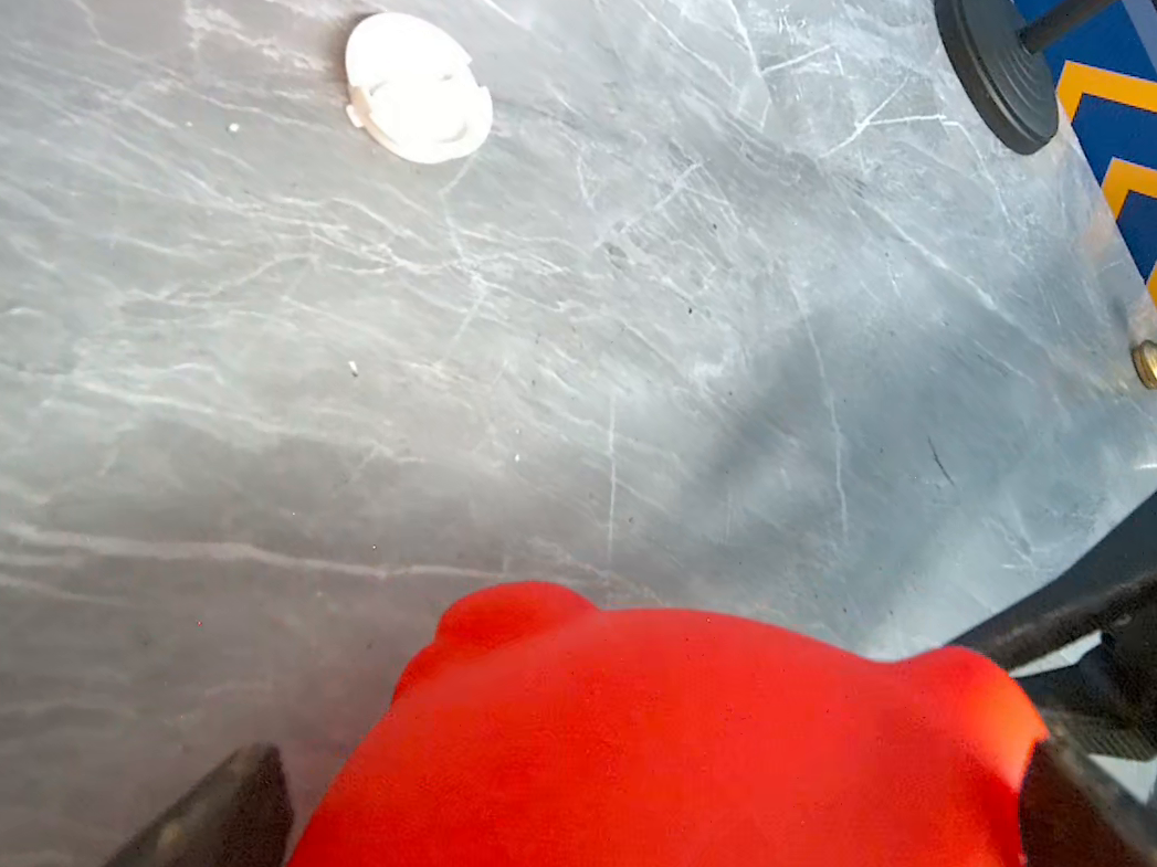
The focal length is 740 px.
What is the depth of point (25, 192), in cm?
12.8
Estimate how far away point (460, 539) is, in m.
0.159
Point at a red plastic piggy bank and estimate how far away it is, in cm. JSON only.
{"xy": [655, 821], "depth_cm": 7.5}
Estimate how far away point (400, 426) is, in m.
0.158
